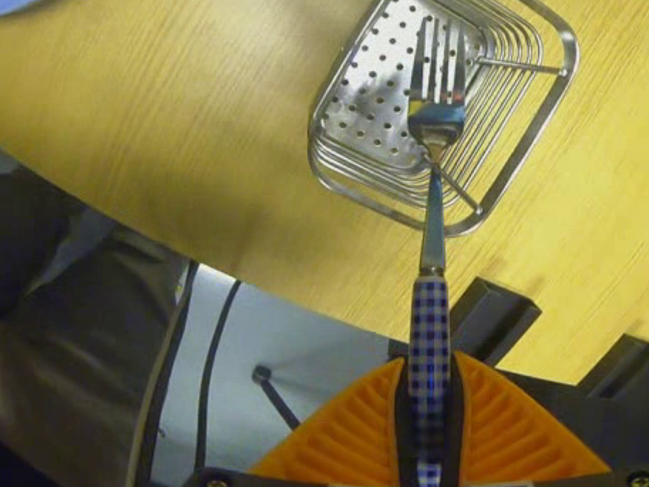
### In the actual world, pixel (390, 4) is how far from pixel (564, 358)? Reply in plain English.
Approximately 13.4 inches.

### how far away is pixel (365, 258) from the camera in this shot
Reply in plain English.
That's 11.6 inches.

### Tell which is farther away: pixel (390, 4) or pixel (473, 268). Reply in plain English.
Pixel (473, 268) sits farther back.

### the depth at pixel (564, 358)? Reply in plain English.
I'd estimate 13.8 inches.

### What is the depth value of pixel (561, 259)? Reply in plain English.
Roughly 11.9 inches from the viewpoint.

